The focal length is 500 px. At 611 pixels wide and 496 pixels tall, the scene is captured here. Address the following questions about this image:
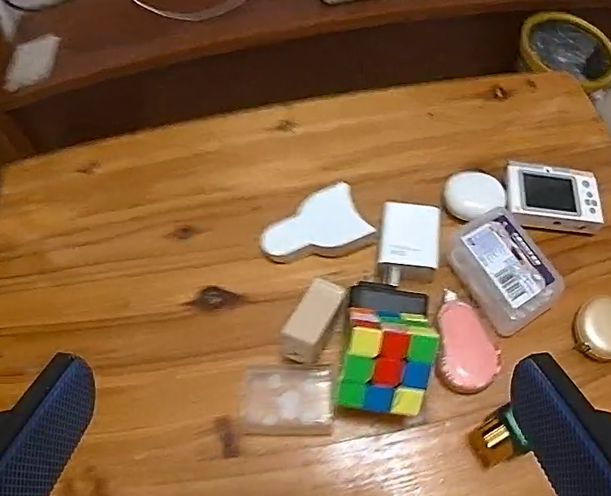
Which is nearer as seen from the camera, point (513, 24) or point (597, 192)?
point (597, 192)

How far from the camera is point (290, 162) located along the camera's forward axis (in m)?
0.446

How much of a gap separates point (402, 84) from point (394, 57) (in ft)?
0.328

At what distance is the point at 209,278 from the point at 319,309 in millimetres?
105

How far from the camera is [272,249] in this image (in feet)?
1.271

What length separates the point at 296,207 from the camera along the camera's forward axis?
42.1 cm

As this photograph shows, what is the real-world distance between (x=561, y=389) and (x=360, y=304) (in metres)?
0.259

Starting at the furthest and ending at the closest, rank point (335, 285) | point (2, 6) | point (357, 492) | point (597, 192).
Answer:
1. point (2, 6)
2. point (597, 192)
3. point (335, 285)
4. point (357, 492)

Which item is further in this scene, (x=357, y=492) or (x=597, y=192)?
(x=597, y=192)

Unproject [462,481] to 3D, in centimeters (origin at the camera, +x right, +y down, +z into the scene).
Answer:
(10.7, 16.2, 30.5)

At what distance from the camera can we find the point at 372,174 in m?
0.434

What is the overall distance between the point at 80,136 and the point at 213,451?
105.8 cm

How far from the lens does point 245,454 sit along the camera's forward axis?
0.326 meters

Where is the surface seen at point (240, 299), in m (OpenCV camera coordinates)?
(-0.050, 0.040, 0.384)

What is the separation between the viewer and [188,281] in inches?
15.52

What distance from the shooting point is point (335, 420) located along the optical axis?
336mm

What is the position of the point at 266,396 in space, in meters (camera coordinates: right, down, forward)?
(-0.027, 0.104, 0.339)

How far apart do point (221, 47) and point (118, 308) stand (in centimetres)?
76.3

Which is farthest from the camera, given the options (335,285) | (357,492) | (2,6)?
(2,6)

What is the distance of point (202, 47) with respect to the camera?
0.977m

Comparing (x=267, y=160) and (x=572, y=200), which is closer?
(x=572, y=200)

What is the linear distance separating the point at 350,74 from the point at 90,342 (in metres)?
0.952

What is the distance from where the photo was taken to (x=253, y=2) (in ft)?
3.395
